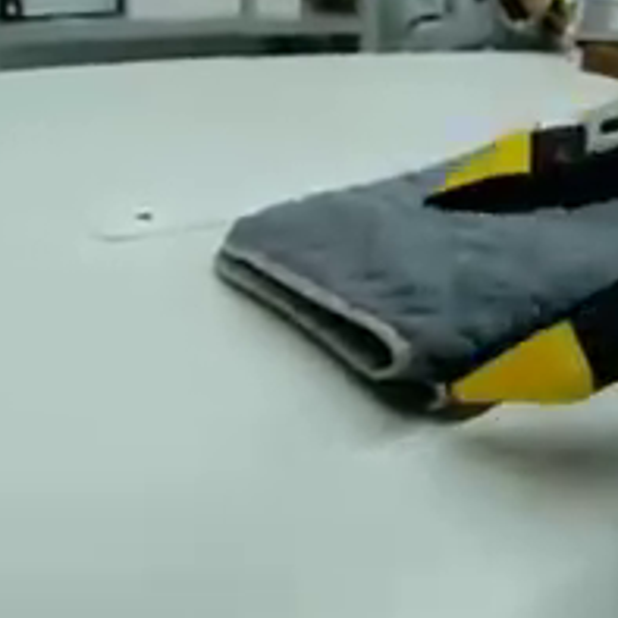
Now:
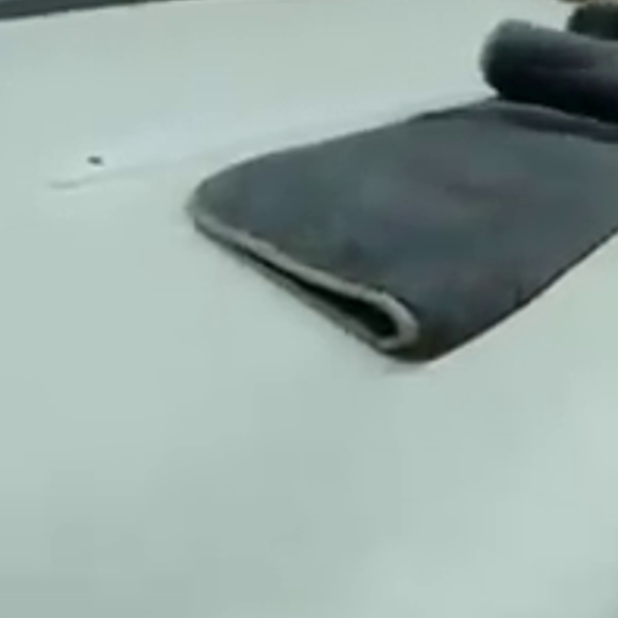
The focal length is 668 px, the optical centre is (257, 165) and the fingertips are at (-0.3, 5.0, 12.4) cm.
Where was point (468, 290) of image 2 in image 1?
[475, 325]
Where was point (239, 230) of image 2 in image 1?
[263, 284]
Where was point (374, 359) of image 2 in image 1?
[381, 409]
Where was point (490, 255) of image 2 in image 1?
[500, 295]
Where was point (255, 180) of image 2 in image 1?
[280, 222]
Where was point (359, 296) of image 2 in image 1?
[362, 323]
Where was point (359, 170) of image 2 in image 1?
[379, 214]
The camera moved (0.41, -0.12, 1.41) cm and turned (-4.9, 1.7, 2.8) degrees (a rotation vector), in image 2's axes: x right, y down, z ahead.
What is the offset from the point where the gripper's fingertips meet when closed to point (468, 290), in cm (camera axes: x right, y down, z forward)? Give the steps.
Same point in image 1: (475, 325)
Lens distortion: too large to triangulate
Depth by eye: about 23.2 cm
Right of the camera: about 7.7 cm
Down from the camera: about 4.5 cm
Offset = (right, down, depth) - fingertips = (7.7, 4.5, 23.2) - (-0.3, 5.0, 12.4) = (8.0, -0.5, 10.8) cm
Between the fingers? no
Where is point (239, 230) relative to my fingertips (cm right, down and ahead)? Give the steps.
Same point in image 1: (263, 284)
Lens distortion: small
With the camera's turn undone = (263, 284) rotated by (4.9, -1.7, -2.8) degrees = (248, 226)
Disparity in x = 248 - 239 = 9 px, too small to triangulate
Depth by eye: about 28.1 cm
Right of the camera = (x - centre x) * depth / focal length = (239 - 257) * 28.1 / 668 = -0.8 cm
Down from the camera = (y - centre y) * depth / focal length = (230 - 165) * 28.1 / 668 = 2.7 cm
Offset = (right, down, depth) - fingertips = (-0.8, 2.7, 28.1) - (-0.3, 5.0, 12.4) = (-0.5, -2.3, 15.7) cm
Between the fingers? no
